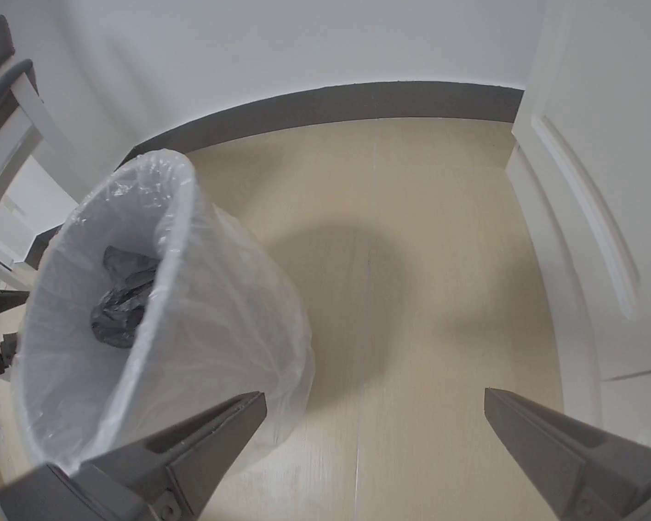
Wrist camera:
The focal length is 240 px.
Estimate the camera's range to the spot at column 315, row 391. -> The camera is 27.5 centimetres from the spot at column 315, row 391.
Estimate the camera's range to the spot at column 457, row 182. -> The camera is 38.0 centimetres from the spot at column 457, row 182.
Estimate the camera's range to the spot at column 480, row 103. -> The camera is 42.9 centimetres from the spot at column 480, row 103.
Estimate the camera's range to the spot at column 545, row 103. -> The camera is 19.5 centimetres from the spot at column 545, row 103.
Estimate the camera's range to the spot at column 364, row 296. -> The camera is 31.9 centimetres from the spot at column 364, row 296.
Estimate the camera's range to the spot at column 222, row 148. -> The camera is 64.8 centimetres from the spot at column 222, row 148.
